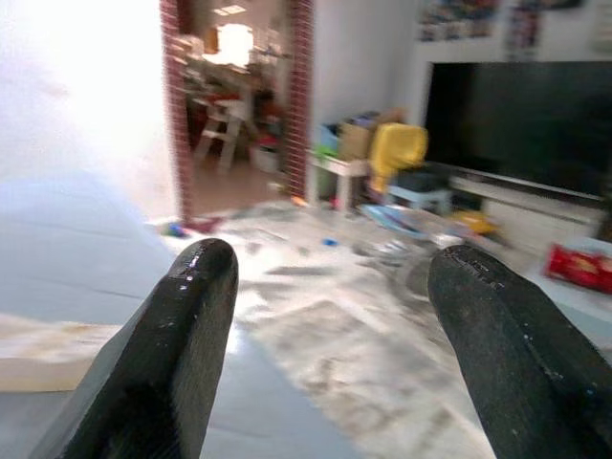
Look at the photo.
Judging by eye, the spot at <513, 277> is 0.078 metres from the camera.
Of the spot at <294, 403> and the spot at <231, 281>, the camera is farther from the spot at <294, 403>.
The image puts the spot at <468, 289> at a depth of 0.084 metres.
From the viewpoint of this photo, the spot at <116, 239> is 0.501 metres away.
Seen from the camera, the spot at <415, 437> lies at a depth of 1.052 metres.
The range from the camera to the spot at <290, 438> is 0.225 metres.
